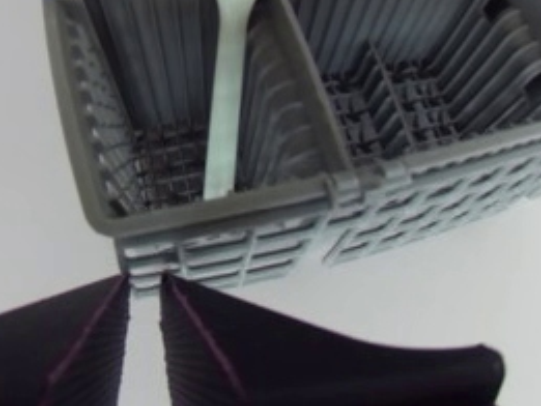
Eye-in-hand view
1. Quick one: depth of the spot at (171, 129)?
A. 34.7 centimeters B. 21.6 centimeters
B
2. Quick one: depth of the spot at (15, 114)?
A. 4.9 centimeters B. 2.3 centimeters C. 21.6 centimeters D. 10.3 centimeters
C
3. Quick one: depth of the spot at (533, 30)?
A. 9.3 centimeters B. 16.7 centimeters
B
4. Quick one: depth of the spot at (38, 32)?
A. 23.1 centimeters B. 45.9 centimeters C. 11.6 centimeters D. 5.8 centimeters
A
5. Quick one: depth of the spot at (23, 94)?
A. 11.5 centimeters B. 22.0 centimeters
B
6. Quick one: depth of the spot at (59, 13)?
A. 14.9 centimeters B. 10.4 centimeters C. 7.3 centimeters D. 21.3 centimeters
B
